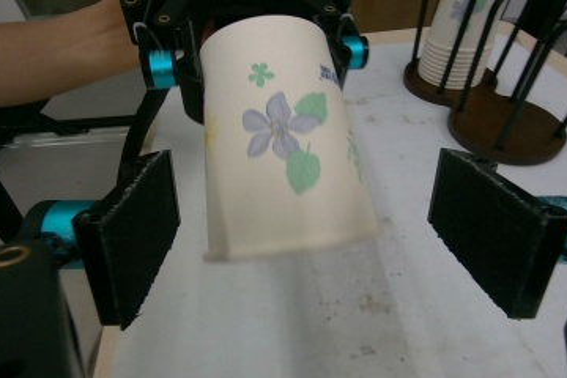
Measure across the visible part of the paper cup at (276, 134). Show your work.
Actual size ~ 5.1 cm
Edges: (207, 142), (351, 126)
Apparent size = sqrt((351 - 207)**2 + (142 - 126)**2) = 145 px
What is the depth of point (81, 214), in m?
0.067
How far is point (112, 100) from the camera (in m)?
1.705
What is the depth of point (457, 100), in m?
0.377
